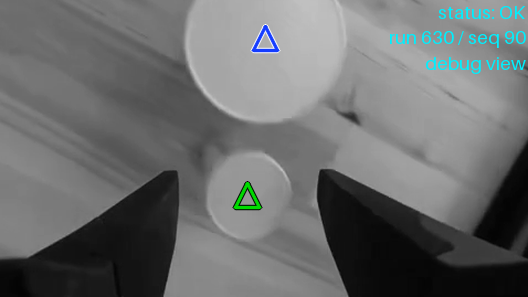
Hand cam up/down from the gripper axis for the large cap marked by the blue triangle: up
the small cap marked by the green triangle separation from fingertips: 6 mm
